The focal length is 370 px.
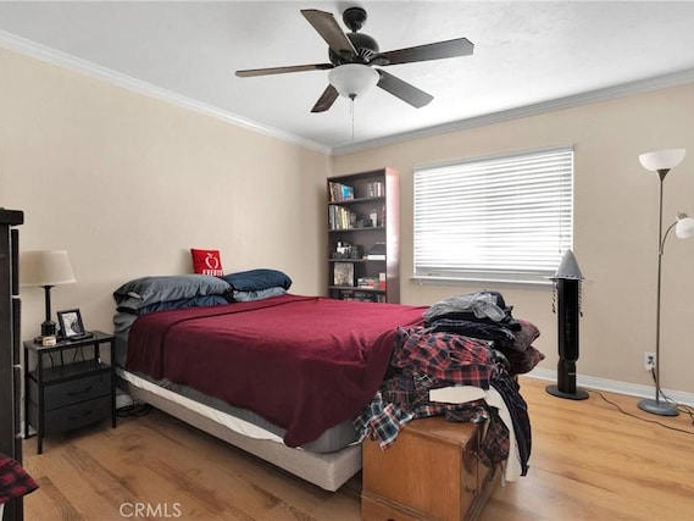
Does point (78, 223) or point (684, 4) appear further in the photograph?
point (78, 223)

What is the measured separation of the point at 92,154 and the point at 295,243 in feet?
7.36

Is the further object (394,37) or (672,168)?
(672,168)

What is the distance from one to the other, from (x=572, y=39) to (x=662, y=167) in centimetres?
113

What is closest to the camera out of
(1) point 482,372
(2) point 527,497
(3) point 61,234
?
(1) point 482,372

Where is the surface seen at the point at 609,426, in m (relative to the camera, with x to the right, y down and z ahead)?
(1.72, 1.09, 2.52)

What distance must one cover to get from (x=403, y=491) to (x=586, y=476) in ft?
3.59

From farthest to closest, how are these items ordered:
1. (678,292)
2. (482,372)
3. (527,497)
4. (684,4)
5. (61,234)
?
1. (678,292)
2. (61,234)
3. (684,4)
4. (527,497)
5. (482,372)

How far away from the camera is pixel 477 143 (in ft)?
12.6

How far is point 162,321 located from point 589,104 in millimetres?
3807

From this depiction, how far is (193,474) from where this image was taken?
6.30 ft

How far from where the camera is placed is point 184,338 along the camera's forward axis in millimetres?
2155

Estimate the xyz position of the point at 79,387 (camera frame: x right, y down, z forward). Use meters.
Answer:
(-1.66, 0.79, 2.26)

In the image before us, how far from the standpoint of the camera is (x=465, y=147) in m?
3.92

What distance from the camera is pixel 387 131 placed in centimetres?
421

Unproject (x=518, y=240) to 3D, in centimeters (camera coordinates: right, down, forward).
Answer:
(163, -19, 363)

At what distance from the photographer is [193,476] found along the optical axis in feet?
6.24

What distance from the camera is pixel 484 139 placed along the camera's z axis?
380cm

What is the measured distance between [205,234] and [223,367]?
188 cm

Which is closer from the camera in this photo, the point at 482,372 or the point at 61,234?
the point at 482,372

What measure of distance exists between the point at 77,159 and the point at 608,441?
3951 mm

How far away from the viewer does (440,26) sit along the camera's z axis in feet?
7.48

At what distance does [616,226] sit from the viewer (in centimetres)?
320
